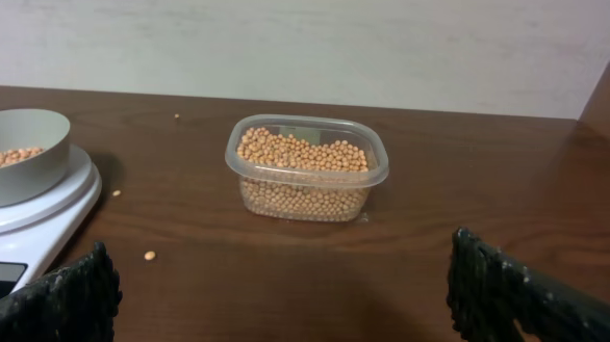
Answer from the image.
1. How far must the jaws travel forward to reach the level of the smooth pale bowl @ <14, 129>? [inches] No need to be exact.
10 inches.
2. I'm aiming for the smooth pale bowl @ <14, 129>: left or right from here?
Left, no doubt.
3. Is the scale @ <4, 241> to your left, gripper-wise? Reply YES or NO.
YES
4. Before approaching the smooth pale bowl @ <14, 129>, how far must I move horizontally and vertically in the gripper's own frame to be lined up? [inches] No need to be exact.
Go 11 inches left and 2 inches down.
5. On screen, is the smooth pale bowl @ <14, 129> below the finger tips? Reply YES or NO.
NO.
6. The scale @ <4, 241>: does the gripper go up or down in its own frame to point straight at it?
Go down.
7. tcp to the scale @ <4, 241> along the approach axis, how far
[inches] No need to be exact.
The scale @ <4, 241>: 6 inches.
